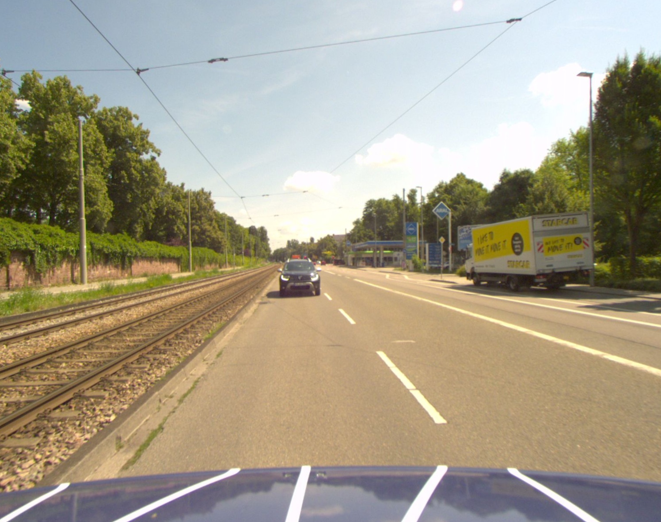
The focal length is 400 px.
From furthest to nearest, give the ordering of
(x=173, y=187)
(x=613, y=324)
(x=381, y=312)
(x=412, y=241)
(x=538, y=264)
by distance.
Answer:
(x=412, y=241)
(x=173, y=187)
(x=538, y=264)
(x=381, y=312)
(x=613, y=324)

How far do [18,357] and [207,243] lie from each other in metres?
69.4

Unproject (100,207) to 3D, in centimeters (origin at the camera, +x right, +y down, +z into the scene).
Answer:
(-1656, -384, 2781)

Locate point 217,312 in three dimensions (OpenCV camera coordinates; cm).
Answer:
(-369, 168, 1273)

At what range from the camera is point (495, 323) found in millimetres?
10409

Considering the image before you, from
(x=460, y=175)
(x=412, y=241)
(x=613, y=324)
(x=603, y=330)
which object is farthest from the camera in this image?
(x=460, y=175)

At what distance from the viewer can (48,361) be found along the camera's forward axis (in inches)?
250

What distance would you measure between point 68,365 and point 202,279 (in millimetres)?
28878

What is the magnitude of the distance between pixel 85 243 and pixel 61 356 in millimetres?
20014

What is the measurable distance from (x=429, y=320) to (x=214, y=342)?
5.82 m

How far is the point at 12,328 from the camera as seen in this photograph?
379 inches

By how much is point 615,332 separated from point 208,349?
8748 mm

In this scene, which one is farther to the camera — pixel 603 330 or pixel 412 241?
pixel 412 241

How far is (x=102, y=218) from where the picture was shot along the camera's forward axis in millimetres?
28138

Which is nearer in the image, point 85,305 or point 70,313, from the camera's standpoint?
point 70,313

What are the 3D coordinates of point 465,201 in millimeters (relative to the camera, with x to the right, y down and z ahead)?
(15340, -6805, 47437)

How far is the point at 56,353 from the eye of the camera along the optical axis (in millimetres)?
7547

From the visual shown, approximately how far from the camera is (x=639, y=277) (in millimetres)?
20404

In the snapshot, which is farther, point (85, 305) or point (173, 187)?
point (173, 187)

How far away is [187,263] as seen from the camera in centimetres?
5002

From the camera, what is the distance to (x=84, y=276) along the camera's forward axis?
77.4 feet

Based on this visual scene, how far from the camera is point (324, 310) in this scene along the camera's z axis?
1360cm

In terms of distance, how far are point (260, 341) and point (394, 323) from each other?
3.82 m
